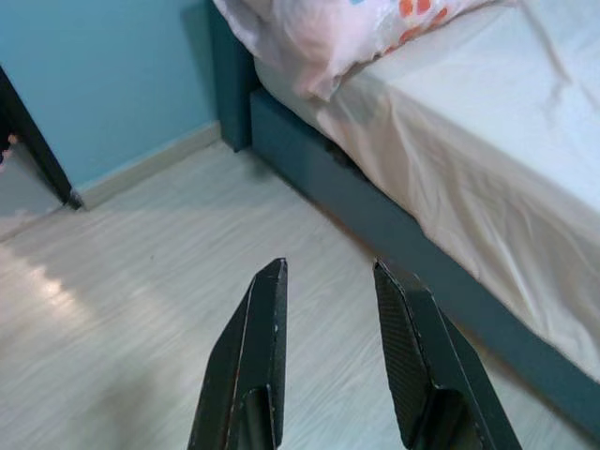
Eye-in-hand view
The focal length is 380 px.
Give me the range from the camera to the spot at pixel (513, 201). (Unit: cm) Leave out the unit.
56.0
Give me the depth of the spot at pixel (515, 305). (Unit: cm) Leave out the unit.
62.2
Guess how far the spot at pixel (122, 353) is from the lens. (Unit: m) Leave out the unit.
0.777
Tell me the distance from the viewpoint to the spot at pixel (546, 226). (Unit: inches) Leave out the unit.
21.3
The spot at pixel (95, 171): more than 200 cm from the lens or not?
no
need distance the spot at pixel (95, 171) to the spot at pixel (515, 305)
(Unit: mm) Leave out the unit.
974
